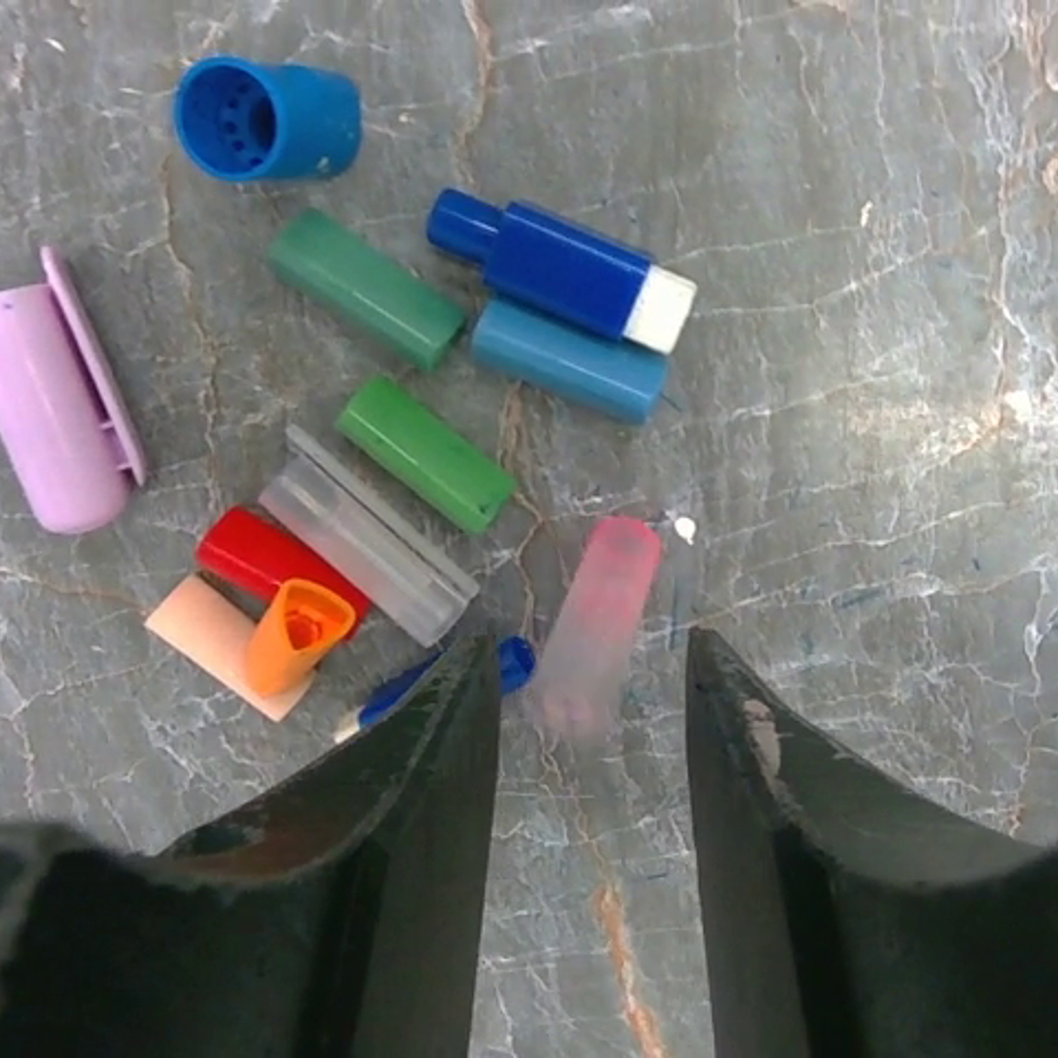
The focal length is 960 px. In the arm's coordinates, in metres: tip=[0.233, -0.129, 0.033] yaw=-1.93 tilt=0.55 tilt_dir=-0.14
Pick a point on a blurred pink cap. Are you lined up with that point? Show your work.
Blurred pink cap: at (598, 624)
Going straight down, the gripper lands at: (610, 590)
Error right in the image ≈ -0.003 m
Error up in the image ≈ -0.007 m
Image right, in the arm's axes = (cos(yaw), sin(yaw)) = (cos(-1.93), sin(-1.93)) = (-0.352, -0.936)
Image up, in the arm's axes = (-sin(yaw), cos(yaw)) = (0.936, -0.352)
Move = error right · image right + error up · image up = -0.003 · (-0.352, -0.936) + (-0.007) · (0.936, -0.352) = (-0.005, 0.005) m
Target = tip + move = (0.233, -0.129) + (-0.005, 0.005) = (0.228, -0.124) m
Distance to move = √((-0.005)² + 0.005²) = 0.007 m
Lined up (within 0.02 m)? 0.007 < 0.02, so yes
